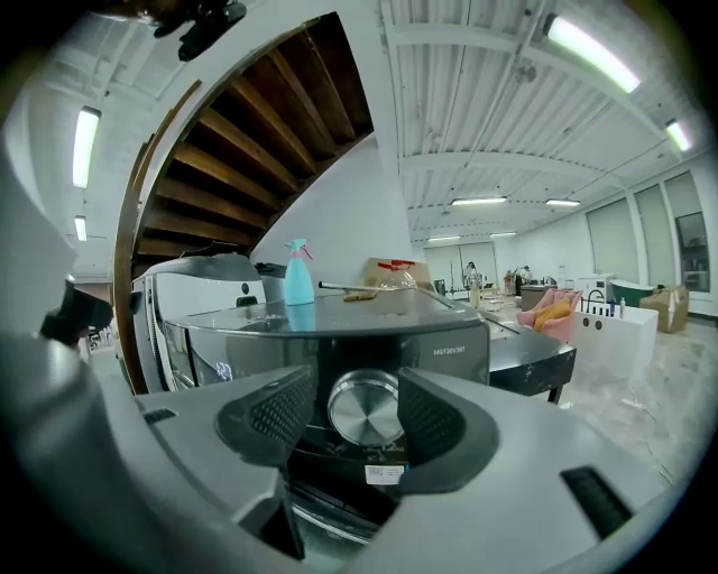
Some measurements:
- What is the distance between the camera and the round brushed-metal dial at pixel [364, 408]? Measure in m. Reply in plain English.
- The round brushed-metal dial at pixel [364, 408] sits about 0.11 meters away.
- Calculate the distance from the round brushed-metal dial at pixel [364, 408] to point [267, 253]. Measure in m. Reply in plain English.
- I'd say 2.04 meters.
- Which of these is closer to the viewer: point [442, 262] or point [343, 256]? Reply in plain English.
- Going with point [343, 256].
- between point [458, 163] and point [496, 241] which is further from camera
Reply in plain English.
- Point [496, 241] is further.
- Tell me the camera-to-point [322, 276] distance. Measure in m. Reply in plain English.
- 1.73 meters.
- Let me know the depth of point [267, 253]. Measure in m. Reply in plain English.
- About 1.79 meters from the camera.
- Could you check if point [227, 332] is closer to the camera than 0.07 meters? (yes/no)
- No.
